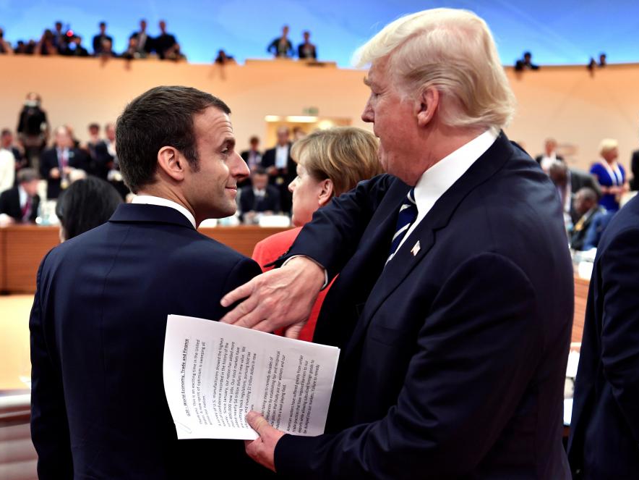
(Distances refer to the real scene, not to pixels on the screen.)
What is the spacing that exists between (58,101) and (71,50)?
111cm

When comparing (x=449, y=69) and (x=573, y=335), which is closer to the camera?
(x=449, y=69)

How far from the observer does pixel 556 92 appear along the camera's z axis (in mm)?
16120

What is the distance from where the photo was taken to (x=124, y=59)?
48.3ft

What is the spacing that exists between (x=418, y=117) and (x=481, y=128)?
113 mm

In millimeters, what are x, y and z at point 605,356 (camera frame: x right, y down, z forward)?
(664, 270, 1685)

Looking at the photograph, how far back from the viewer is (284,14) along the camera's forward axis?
1749cm

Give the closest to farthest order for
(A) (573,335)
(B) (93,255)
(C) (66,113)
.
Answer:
(B) (93,255) < (A) (573,335) < (C) (66,113)

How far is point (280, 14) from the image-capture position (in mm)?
17488

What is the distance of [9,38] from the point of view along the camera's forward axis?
16.6 metres

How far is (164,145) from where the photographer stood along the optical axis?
5.28ft

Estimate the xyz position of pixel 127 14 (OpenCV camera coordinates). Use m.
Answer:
(-4.44, -5.20, 16.81)

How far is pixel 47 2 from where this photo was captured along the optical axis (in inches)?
652

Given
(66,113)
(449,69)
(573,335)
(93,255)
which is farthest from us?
(66,113)

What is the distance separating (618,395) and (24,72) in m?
14.7

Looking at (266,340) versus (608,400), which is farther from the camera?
(608,400)

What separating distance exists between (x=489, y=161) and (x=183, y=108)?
0.71 m

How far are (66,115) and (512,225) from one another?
586 inches

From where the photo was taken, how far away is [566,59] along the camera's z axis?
17.8 metres

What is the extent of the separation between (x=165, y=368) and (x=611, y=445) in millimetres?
1103

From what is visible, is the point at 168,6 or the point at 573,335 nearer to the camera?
the point at 573,335

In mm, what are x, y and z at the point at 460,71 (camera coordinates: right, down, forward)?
(239, -286, 1232)

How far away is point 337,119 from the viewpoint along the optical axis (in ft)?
52.0
